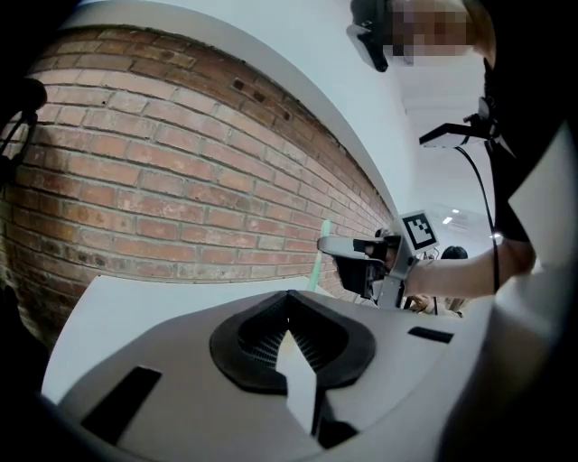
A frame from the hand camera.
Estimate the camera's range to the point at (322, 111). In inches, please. 14.9 in
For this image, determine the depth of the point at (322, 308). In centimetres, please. 7.8 cm
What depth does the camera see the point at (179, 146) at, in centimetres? 24.7 cm
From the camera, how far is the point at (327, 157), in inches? 22.1 in
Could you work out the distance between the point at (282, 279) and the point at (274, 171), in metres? 0.438 m
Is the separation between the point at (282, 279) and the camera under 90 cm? Yes
